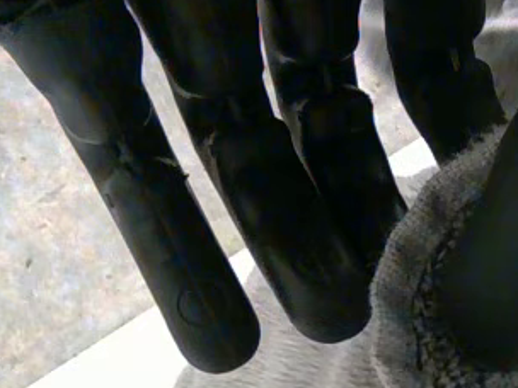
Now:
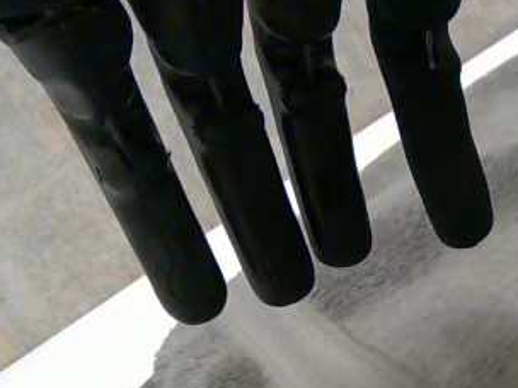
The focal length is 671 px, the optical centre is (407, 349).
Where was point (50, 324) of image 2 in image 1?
out of view
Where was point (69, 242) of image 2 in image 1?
out of view
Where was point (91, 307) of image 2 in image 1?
out of view
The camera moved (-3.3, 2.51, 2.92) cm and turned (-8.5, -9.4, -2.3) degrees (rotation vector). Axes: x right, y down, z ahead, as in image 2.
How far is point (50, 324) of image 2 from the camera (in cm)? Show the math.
In image 1: out of view, so can't triangulate
Depth ~ 66.2 cm
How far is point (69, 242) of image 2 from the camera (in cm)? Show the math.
In image 1: out of view, so can't triangulate
Depth ~ 64.6 cm
